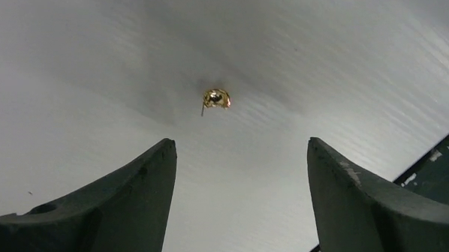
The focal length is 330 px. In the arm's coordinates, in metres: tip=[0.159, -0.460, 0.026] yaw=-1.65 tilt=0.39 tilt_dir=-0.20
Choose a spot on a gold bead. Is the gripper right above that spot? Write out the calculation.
Gold bead: pixel (215, 98)
Where the gripper would land: (238, 125)
Gap right in the image ≈ -0.010 m
Gap up in the image ≈ 0.016 m
Image right, in the arm's axes = (cos(yaw), sin(yaw)) = (cos(-1.65), sin(-1.65)) = (-0.079, -0.997)
Image up, in the arm's axes = (-sin(yaw), cos(yaw)) = (0.997, -0.079)
Move = gap right × image right + gap up × image up = -0.010 × (-0.079, -0.997) + 0.016 × (0.997, -0.079) = (0.017, 0.009) m
Target = tip + move = (0.159, -0.460) + (0.017, 0.009) = (0.176, -0.451) m
Length of the move = √(0.017² + 0.009²) = 0.019 m
Lined up (within 0.02 m)? 0.019 < 0.02, so yes
